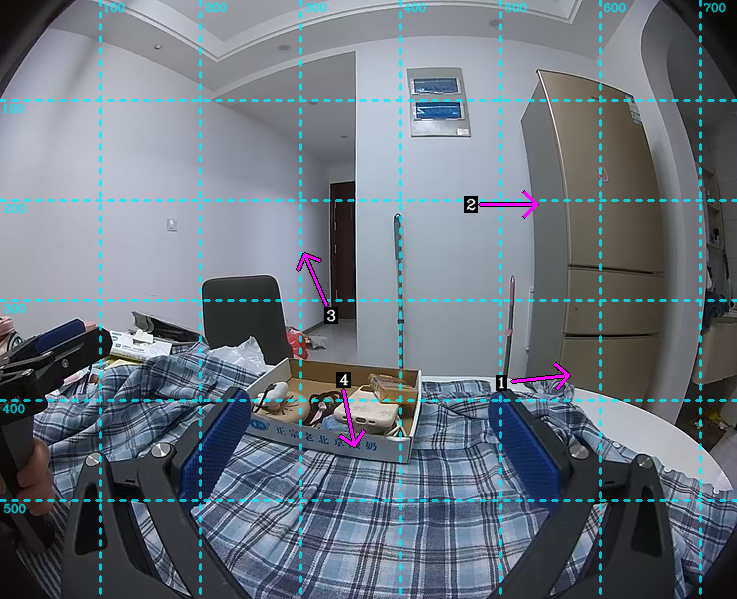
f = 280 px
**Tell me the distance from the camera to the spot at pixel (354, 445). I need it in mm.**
292

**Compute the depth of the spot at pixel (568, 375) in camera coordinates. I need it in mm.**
856

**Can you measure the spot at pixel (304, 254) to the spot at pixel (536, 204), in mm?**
2939

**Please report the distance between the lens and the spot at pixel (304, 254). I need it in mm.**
3561

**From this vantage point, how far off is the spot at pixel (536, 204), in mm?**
1125

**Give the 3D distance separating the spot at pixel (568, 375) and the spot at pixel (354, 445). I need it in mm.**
967

